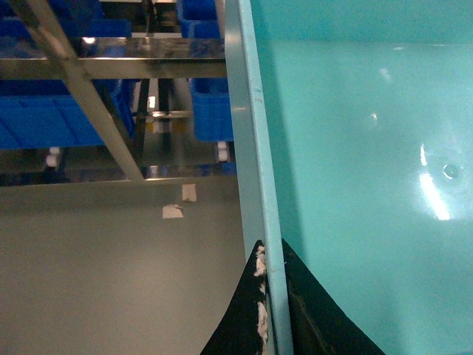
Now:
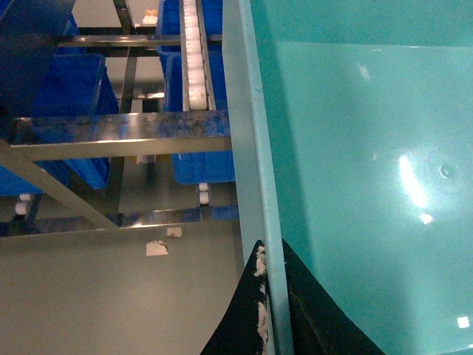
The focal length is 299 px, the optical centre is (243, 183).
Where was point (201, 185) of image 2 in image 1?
[220, 143]
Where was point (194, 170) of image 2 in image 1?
[214, 128]
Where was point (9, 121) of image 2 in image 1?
[76, 38]
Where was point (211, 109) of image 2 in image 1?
hidden
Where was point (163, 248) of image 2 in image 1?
[179, 211]
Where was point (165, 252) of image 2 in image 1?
[181, 214]
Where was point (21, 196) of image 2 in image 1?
[51, 149]
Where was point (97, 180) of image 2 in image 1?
hidden
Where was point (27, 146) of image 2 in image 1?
[91, 60]
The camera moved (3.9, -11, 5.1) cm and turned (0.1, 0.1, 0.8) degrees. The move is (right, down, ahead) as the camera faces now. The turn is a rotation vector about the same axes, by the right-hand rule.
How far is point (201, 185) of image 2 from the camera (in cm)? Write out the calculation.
Match in image 1: (220, 143)
Lens distortion: small
Corrected for the turn = (220, 143) rotated by (-0.1, -0.1, -0.8) degrees = (219, 144)
Parallax in y = 144 − 185 = -41 px
Pixels from centre = 144 − 183 = -39 px
Depth = (focal length × move down − pixels from centre × move ahead) ÷ parallax = (299 × (-11) − (-39) × 5.1) ÷ (-41) = (-3289 − (-198.9)) ÷ (-41) = -3090.1 ÷ (-41) = 75.4 cm
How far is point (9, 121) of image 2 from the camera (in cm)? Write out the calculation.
Match in image 1: (76, 38)
Lens distortion: small
Corrected for the turn = (76, 38) rotated by (-0.1, -0.1, -0.8) degrees = (73, 41)
Parallax in y = 41 − 121 = -80 px
Pixels from centre = 41 − 183 = -142 px
Depth = (focal length × move down − pixels from centre × move ahead) ÷ parallax = (299 × (-11) − (-142) × 5.1) ÷ (-80) = (-3289 − (-724.2)) ÷ (-80) = -2564.8 ÷ (-80) = 32.1 cm
